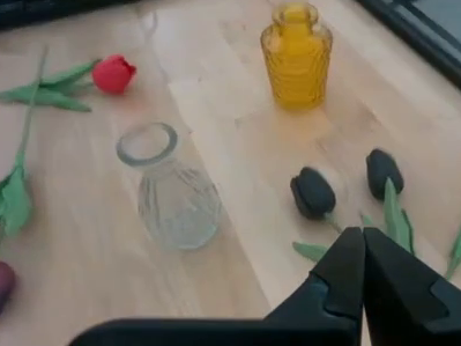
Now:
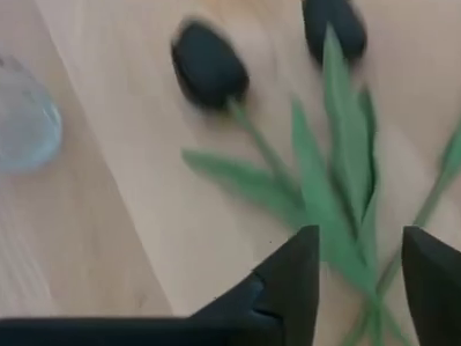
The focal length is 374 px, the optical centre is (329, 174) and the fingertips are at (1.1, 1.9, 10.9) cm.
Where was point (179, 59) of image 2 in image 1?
[299, 187]
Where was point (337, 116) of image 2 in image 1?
[393, 224]
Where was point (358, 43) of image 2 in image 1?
[400, 184]
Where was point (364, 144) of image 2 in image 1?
[408, 241]
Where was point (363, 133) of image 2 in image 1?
[407, 235]
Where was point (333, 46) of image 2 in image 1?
[389, 185]
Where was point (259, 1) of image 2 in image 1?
[336, 159]
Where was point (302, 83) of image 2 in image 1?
[365, 206]
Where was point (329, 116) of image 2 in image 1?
[388, 224]
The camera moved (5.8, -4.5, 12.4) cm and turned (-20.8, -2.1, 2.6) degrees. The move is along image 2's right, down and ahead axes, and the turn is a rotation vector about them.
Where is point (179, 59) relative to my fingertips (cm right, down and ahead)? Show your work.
Same point in image 1: (299, 187)
Lens distortion: small
Without the rotation = (299, 187) rotated by (20.8, 2.1, -2.6) degrees = (309, 48)
Shift in x = 309 - 179 = 130 px
Pixels from centre = 309 - 329 = -20 px
Depth = (focal length · move right - pixels from centre · move ahead) / shift = (374 · 5.8 - (-20) · 12.4) / 130 = (2169.2 - (-248)) / 130 = 2417.2 / 130 = 18.6 cm
Right of the camera = (x - centre x) · depth / focal length = (179 - 329) · 18.6 / 374 = -7.5 cm
Down from the camera = (y - centre y) · depth / focal length = (59 - 174) · 18.6 / 374 = -5.7 cm
From the fingertips = (right, down, depth) - fingertips = (-7.5, -5.7, 18.6) - (1.1, 1.9, 10.9) = (-8.6, -7.6, 7.7) cm
Is that point where the fingertips would close? no
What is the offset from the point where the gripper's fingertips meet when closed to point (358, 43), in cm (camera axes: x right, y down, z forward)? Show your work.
Same point in image 1: (400, 184)
Lens distortion: small
Without the rotation = (400, 184) rotated by (20.8, 2.1, -2.6) degrees = (416, 39)
Shift in x = 416 - 358 = 58 px
Pixels from centre = 416 - 329 = 87 px
Depth = (focal length · move right - pixels from centre · move ahead) / shift = (374 · 5.8 - 87 · 12.4) / 58 = (2169.2 - 1078.8) / 58 = 1090.4 / 58 = 18.8 cm
Right of the camera = (x - centre x) · depth / focal length = (358 - 329) · 18.8 / 374 = 1.5 cm
Down from the camera = (y - centre y) · depth / focal length = (43 - 174) · 18.8 / 374 = -6.6 cm
From the fingertips = (right, down, depth) - fingertips = (1.5, -6.6, 18.8) - (1.1, 1.9, 10.9) = (0.4, -8.5, 7.9) cm
Is that point where the fingertips would close? no
